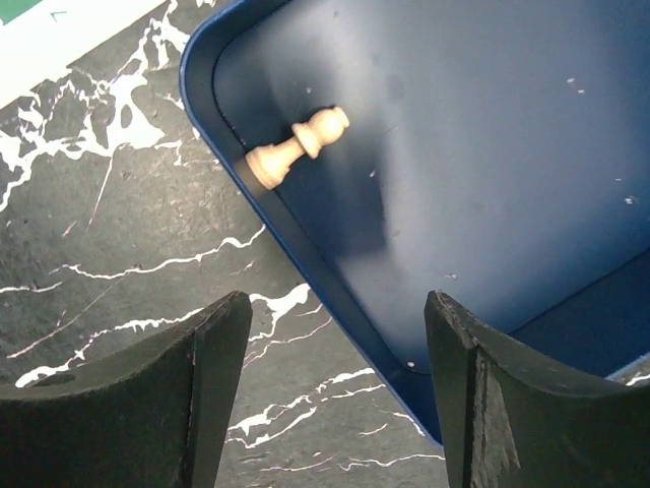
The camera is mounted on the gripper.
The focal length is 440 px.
how far left or right do the fingers have to go to be in line with the blue tray at pixel (549, 178)
I need it in cm. -> Lining my fingers up with the blue tray at pixel (549, 178) takes a sideways move of 9.7 cm to the right.
Test item: indicate whether the board at pixel (6, 45) is located left or right of the gripper. -> In the photo, the board at pixel (6, 45) is found to the left of the gripper.
How far does the arm still need to advance before the fingertips are even with the blue tray at pixel (549, 178) in cm? -> The gripper's remaining advance to be level with the blue tray at pixel (549, 178) is 7.1 cm.
